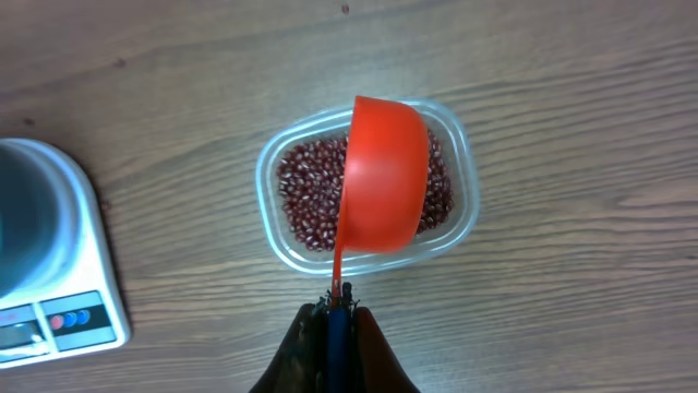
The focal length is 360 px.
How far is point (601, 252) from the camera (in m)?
0.31
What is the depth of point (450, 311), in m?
0.33
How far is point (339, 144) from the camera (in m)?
0.29
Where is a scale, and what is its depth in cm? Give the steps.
Position in the image: (63, 321)
Edges: (64, 154), (64, 357)
Span in the image = 357 - 154 = 203 px
Actual span: about 20.2 cm
Distance from the camera = focal length * actual span / span in the image = 360 * 20.2 / 203 = 35.8 cm
